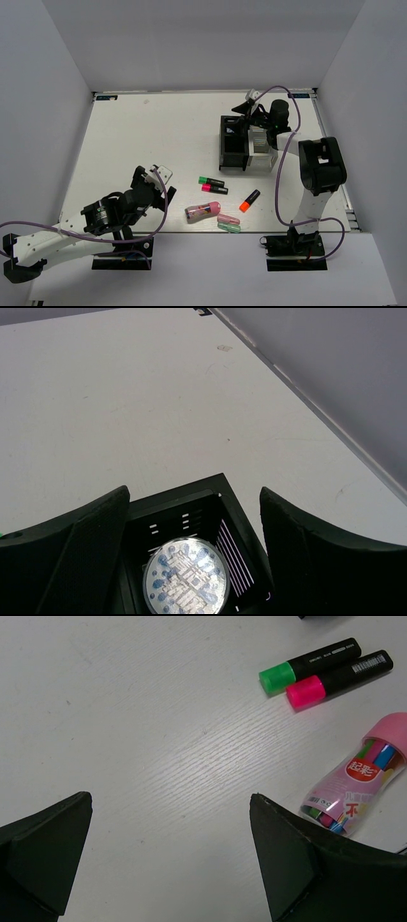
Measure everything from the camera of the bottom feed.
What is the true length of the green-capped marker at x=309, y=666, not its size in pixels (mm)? I'd say 107 mm.
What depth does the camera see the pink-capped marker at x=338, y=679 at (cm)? Approximately 29.0 cm.
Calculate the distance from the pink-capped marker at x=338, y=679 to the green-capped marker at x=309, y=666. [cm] Close to 3.3 cm.
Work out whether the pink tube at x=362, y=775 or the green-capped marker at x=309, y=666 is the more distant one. Probably the green-capped marker.
